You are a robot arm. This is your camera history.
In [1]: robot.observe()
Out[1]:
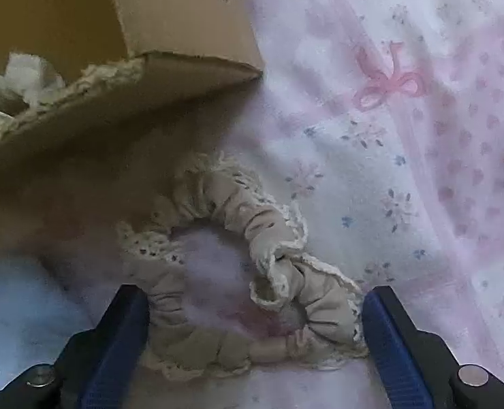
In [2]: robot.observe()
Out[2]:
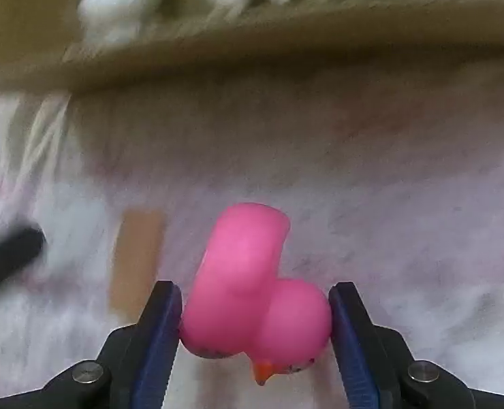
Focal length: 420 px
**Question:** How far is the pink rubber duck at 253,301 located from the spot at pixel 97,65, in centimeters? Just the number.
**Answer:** 9.5

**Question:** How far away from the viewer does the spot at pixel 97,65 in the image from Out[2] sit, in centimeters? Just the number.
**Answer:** 13.2

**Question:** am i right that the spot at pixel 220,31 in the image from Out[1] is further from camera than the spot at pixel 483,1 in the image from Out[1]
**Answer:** No

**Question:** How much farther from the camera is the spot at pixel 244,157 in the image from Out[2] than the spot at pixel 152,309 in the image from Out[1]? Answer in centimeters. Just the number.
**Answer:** 5.4

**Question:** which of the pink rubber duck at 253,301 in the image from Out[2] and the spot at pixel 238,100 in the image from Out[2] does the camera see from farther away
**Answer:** spot at pixel 238,100 in the image from Out[2]

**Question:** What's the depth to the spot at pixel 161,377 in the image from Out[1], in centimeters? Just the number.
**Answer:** 13.4

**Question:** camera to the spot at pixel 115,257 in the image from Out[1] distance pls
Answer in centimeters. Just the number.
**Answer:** 14.2

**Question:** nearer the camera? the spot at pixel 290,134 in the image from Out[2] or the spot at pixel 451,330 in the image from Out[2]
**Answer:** spot at pixel 451,330 in the image from Out[2]

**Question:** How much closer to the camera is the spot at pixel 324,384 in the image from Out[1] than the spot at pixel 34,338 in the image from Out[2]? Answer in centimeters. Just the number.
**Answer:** 9.8

